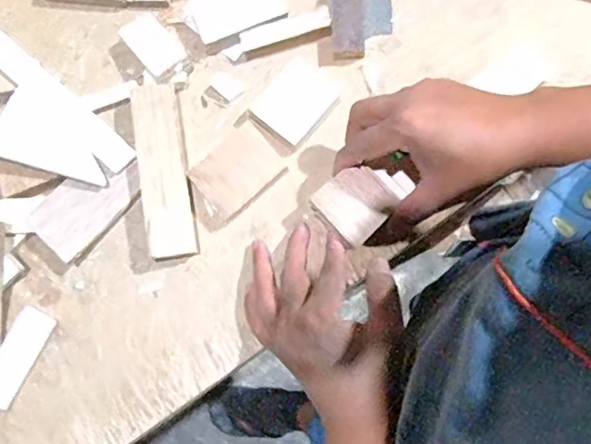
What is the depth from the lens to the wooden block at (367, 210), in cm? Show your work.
Edges: (403, 171), (341, 237)
Physical span across the line of sight ≈ 7.0 cm
Apparent span = sqrt((403 - 341)^2 + (237 - 171)^2) = 91 px
Focal length ≈ 530 px
Distance from the camera = focal length * physical span / apparent span = 530 * 7.0 / 91 = 40.8 cm
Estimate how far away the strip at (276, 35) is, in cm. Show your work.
Edges: (223, 54), (328, 11)
Physical span across the line of sight ≈ 9.9 cm
Apparent span = sqrt((328 - 223)^2 + (54 - 11)^2) = 113 px
Distance from the camera = focal length * physical span / apparent span = 530 * 9.9 / 113 = 46.4 cm
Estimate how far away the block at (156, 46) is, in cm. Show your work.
Edges: (134, 19), (173, 67)
Physical span across the line of sight ≈ 5.4 cm
Apparent span = sqrt((173 - 134)^2 + (67 - 19)^2) = 62 px
Distance from the camera = focal length * physical span / apparent span = 530 * 5.4 / 62 = 46.2 cm
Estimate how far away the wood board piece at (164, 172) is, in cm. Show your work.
Edges: (150, 85), (175, 257)
Physical span across the line of sight ≈ 14.0 cm
Apparent span = sqrt((175 - 150)^2 + (257 - 85)^2) = 174 px
Distance from the camera = focal length * physical span / apparent span = 530 * 14.0 / 174 = 42.6 cm
